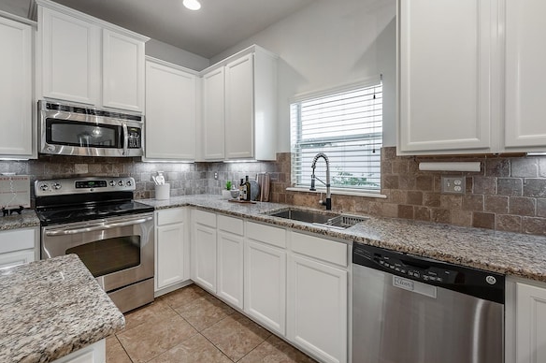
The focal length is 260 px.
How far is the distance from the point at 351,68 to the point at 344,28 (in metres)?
0.37

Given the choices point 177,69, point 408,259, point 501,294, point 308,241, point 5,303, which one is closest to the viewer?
point 5,303

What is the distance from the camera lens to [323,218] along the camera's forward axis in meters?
2.25

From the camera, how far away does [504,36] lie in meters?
1.26

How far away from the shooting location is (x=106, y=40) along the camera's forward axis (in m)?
2.47

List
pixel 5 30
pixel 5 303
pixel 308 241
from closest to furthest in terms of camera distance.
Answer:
pixel 5 303, pixel 308 241, pixel 5 30

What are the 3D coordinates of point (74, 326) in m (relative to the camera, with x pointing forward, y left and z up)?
(0.63, 0.47, -0.34)

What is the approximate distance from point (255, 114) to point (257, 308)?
69.0 inches

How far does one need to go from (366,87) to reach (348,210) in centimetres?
104

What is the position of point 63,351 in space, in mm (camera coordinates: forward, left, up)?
(572, 446, -361)

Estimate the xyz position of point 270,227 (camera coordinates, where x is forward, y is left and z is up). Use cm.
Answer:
(198, 1, -35)

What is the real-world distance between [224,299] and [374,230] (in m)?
1.58

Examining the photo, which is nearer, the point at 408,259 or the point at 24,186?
the point at 408,259

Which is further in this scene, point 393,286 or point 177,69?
point 177,69

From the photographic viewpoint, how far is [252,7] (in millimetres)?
2546

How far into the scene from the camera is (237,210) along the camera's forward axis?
7.69 ft

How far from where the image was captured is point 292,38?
8.67ft

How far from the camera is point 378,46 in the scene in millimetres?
2013

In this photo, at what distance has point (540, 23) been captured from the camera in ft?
3.86

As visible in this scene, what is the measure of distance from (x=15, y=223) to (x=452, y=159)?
3029 millimetres

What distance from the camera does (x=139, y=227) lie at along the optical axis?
245cm

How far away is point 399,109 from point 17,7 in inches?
131

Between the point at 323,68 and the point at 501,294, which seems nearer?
the point at 501,294
